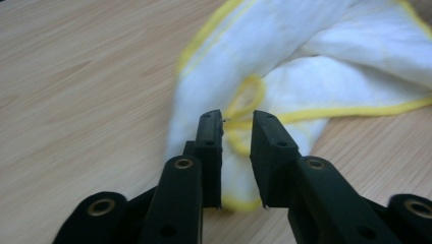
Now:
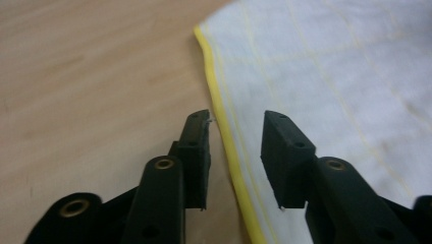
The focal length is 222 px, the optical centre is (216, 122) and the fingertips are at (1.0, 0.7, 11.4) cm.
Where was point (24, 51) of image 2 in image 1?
[45, 60]
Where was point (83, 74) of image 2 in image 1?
[90, 74]
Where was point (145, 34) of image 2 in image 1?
[139, 39]
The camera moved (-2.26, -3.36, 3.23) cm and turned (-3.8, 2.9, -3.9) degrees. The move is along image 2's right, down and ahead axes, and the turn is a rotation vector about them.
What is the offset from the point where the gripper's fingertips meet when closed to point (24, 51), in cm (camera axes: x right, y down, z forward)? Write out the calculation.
In image 1: (45, 60)
Lens distortion: small
Without the rotation = (45, 60) rotated by (3.8, -2.9, 3.9) degrees = (28, 28)
Parallax in y = 28 - 51 = -23 px
Pixels from centre = 28 - 122 = -94 px
Depth = (focal length · move down - pixels from centre · move ahead) / parallax = (222 · (-3.36) - (-94) · 3.23) / (-23) = (-745.92 - (-303.62)) / (-23) = -442.3 / (-23) = 19.2 cm
Right of the camera = (x - centre x) · depth / focal length = (24 - 216) · 19.2 / 222 = -16.6 cm
Down from the camera = (y - centre y) · depth / focal length = (51 - 122) · 19.2 / 222 = -6.1 cm
From the fingertips = (right, down, depth) - fingertips = (-16.6, -6.1, 19.2) - (1.0, 0.7, 11.4) = (-17.6, -6.8, 7.8) cm
Between the fingers? no
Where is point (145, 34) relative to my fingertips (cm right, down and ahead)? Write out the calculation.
In image 1: (139, 39)
Lens distortion: small
Without the rotation = (139, 39) rotated by (3.8, -2.9, 3.9) degrees = (130, 14)
Parallax in y = 14 - 34 = -20 px
Pixels from centre = 14 - 122 = -108 px
Depth = (focal length · move down - pixels from centre · move ahead) / parallax = (222 · (-3.36) - (-108) · 3.23) / (-20) = (-745.92 - (-348.84)) / (-20) = -397.08 / (-20) = 19.9 cm
Right of the camera = (x - centre x) · depth / focal length = (145 - 216) · 19.9 / 222 = -6.4 cm
Down from the camera = (y - centre y) · depth / focal length = (34 - 122) · 19.9 / 222 = -7.9 cm
From the fingertips = (right, down, depth) - fingertips = (-6.4, -7.9, 19.9) - (1.0, 0.7, 11.4) = (-7.4, -8.6, 8.5) cm
Between the fingers? no
